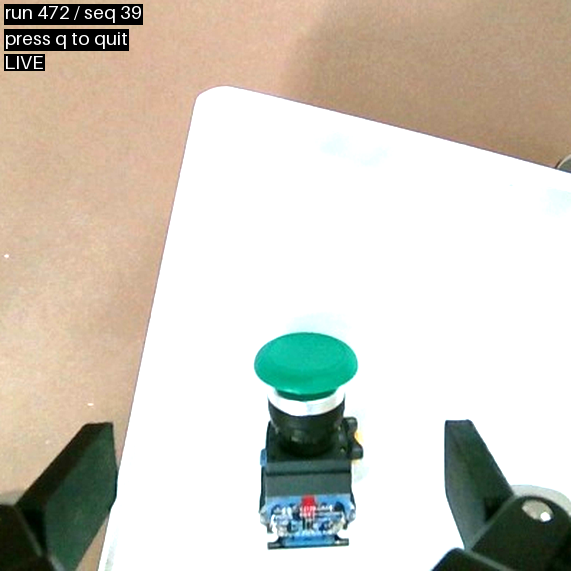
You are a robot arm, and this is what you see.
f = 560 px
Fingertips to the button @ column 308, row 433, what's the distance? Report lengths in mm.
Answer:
45
